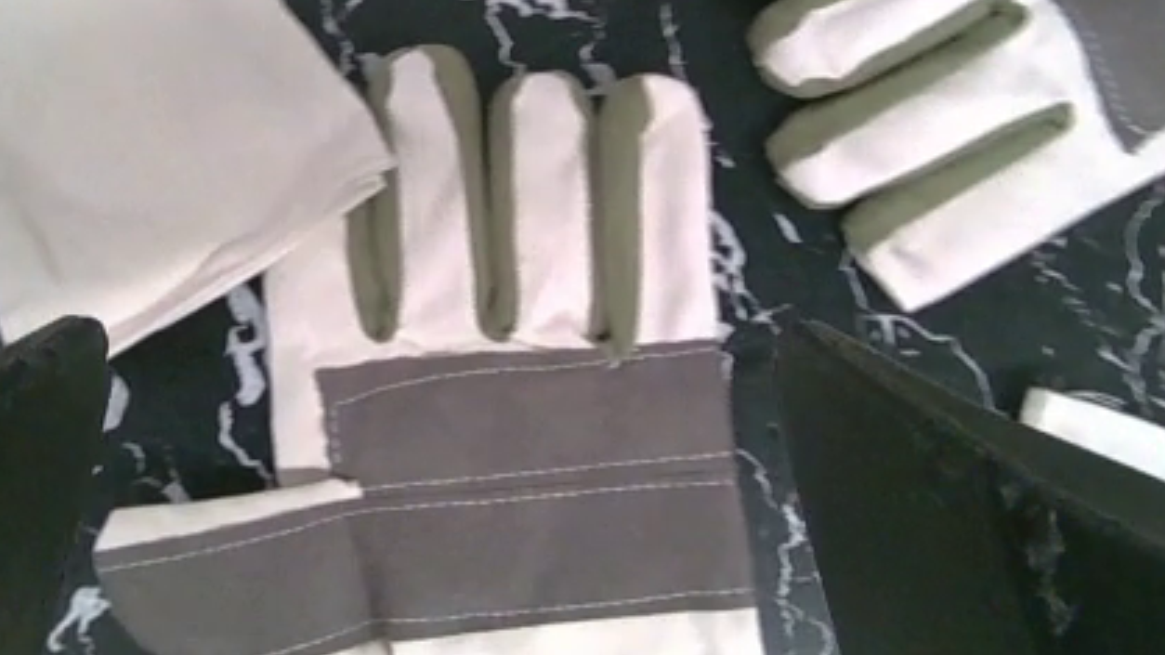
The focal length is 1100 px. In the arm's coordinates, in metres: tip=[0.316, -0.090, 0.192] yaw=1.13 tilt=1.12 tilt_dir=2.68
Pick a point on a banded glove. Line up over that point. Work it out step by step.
Banded glove: at (522, 617)
Where the gripper would land: (423, 417)
Error right in the picture ≈ 0.028 m
Error up in the picture ≈ -0.054 m
Picture right, in the arm's axes = (cos(yaw), sin(yaw)) = (cos(1.13), sin(1.13)) = (0.427, 0.904)
Picture up, in the arm's axes = (-sin(yaw), cos(yaw)) = (-0.904, 0.427)
Move = error right · picture right + error up · picture up = 0.028 · (0.427, 0.904) + (-0.054) · (-0.904, 0.427) = (0.061, 0.002) m
Target = tip + move = (0.316, -0.090) + (0.061, 0.002) = (0.377, -0.088) m
Length of the move = √(0.061² + 0.002²) = 0.061 m
Lined up to begin with (within 0.02 m)? 0.061 ≥ 0.02, so no
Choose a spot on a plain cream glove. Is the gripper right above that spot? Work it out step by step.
Plain cream glove: at (23, 59)
Where the gripper would land: (423, 417)
Error right in the picture ≈ -0.124 m
Error up in the picture ≈ 0.108 m
Picture right, in the arm's axes = (cos(yaw), sin(yaw)) = (cos(1.13), sin(1.13)) = (0.427, 0.904)
Picture up, in the arm's axes = (-sin(yaw), cos(yaw)) = (-0.904, 0.427)
Move = error right · picture right + error up · picture up = -0.124 · (0.427, 0.904) + 0.108 · (-0.904, 0.427) = (-0.151, -0.066) m
Target = tip + move = (0.316, -0.090) + (-0.151, -0.066) = (0.165, -0.156) m
Length of the move = √((-0.151)² + (-0.066)²) = 0.165 m
Lined up (within 0.02 m)? 0.165 ≥ 0.02, so no
